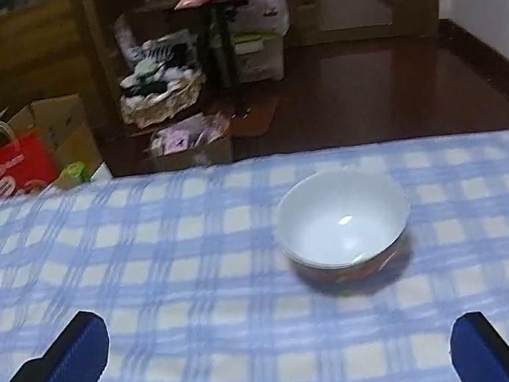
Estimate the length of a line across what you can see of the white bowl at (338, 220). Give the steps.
Actual size: about 10.9 cm
Edges: (277, 219), (407, 219)
Size in pixels = 407 - 277 = 130 px
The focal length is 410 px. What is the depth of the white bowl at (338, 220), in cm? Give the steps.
Depth = focal length * actual size / size in pixels = 410 * 10.9 / 130 = 34.4 cm
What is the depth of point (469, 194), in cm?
39.2
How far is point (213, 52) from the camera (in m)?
1.542
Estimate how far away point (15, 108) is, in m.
1.341
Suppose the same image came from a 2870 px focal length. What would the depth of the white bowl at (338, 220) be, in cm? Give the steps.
Depth = focal length * actual size / size in pixels = 2870 * 10.9 / 130 = 240.6 cm
